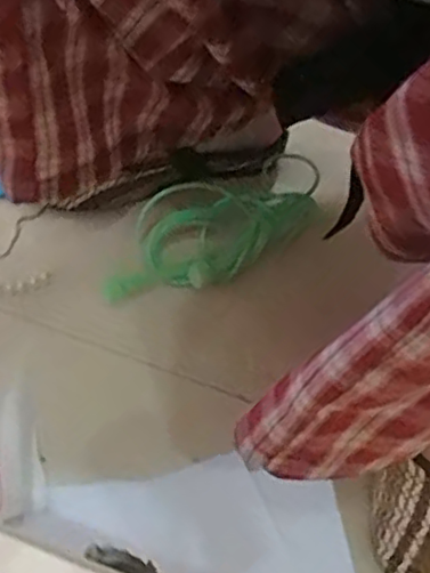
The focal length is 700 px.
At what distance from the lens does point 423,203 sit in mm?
283

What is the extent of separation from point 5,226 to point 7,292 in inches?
2.79

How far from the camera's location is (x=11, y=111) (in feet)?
1.41

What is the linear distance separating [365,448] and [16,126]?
28.3 centimetres

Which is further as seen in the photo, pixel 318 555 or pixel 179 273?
pixel 179 273

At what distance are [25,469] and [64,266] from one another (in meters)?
0.17

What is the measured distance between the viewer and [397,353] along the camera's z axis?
261 mm

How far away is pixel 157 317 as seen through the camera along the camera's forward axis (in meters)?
0.56

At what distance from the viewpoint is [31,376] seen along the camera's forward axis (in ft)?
1.67

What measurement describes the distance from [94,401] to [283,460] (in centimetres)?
19.1

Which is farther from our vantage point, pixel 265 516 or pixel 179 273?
pixel 179 273

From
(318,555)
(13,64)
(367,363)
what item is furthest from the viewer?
(318,555)

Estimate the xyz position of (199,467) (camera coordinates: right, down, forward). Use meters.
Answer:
(-0.012, 0.124, 0.489)

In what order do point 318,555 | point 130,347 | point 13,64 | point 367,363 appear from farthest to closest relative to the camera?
point 130,347 → point 318,555 → point 13,64 → point 367,363

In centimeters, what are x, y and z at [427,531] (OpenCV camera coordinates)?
(13.0, 15.2, 45.9)

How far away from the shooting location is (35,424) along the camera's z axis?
0.49 meters

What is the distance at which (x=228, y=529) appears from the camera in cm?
47.4

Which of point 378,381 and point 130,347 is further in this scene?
point 130,347

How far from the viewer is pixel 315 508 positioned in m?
0.48

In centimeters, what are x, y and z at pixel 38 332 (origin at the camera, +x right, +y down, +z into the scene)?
(-13.6, 3.6, 53.1)

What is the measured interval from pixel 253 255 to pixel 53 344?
17.7 cm

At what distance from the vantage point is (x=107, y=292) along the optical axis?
55.8 cm
